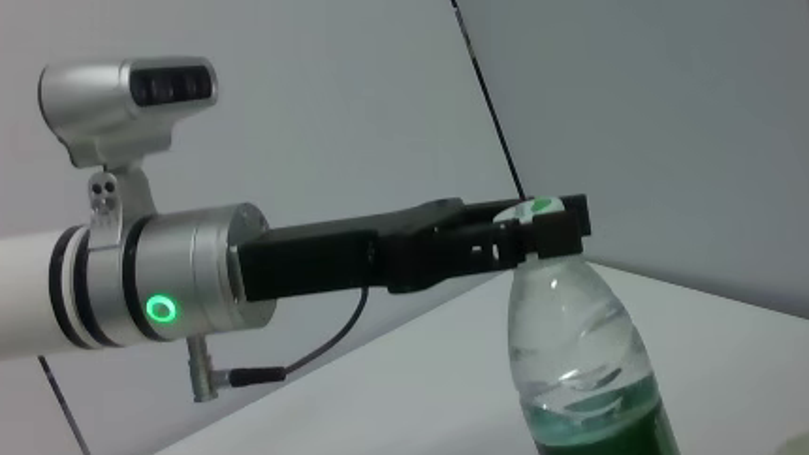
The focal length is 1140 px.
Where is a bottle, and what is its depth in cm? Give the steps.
Position in the image: (584, 376)
Endpoints: (540, 454), (664, 413)
Span in pixels = √((664 − 540)² + (454 − 413)²) = 131 px
Real span ≈ 5.5 cm
Depth = focal length × real span / span in pixels = 1140 × 5.5 / 131 = 47.9 cm
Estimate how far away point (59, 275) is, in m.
0.524
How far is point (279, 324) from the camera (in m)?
0.902
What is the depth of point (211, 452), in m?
0.826
